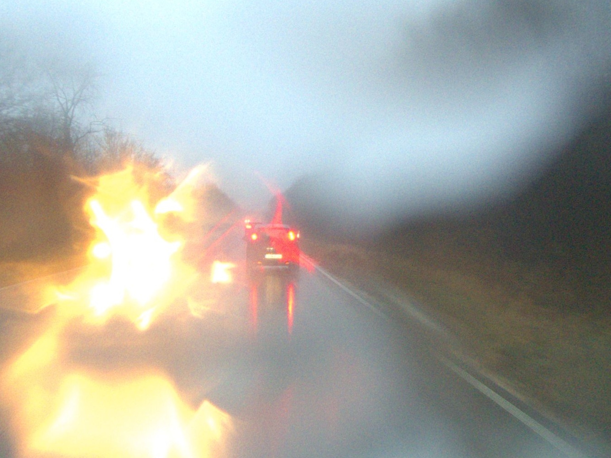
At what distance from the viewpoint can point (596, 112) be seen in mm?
15624

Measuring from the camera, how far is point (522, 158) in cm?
1893

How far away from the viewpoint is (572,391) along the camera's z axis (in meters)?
6.75

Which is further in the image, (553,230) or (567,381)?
(553,230)

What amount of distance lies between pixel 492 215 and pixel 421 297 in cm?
862

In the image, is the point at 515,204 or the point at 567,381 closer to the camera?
the point at 567,381

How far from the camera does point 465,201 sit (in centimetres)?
2620

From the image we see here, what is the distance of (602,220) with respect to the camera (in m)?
14.4

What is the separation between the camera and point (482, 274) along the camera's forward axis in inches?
894

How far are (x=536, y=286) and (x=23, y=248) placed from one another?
66.4ft

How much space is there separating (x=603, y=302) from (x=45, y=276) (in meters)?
13.7

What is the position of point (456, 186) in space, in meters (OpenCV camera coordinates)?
(5.29, -1.44, 26.17)

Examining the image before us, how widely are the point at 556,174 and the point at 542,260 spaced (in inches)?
135

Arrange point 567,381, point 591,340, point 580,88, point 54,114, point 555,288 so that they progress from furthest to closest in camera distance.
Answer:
point 54,114 → point 555,288 → point 580,88 → point 591,340 → point 567,381

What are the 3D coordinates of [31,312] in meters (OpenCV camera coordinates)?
(-4.53, 1.31, 12.02)

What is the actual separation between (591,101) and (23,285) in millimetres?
13391

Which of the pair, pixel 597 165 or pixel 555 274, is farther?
pixel 555 274

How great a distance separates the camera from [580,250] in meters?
17.2

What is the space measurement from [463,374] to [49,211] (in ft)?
97.2

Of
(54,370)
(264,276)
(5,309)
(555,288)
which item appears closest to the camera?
(54,370)

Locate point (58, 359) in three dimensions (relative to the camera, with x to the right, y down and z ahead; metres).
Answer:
(-2.72, 1.37, 8.02)

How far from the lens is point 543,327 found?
11.7 meters

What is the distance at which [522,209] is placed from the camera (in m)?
18.6
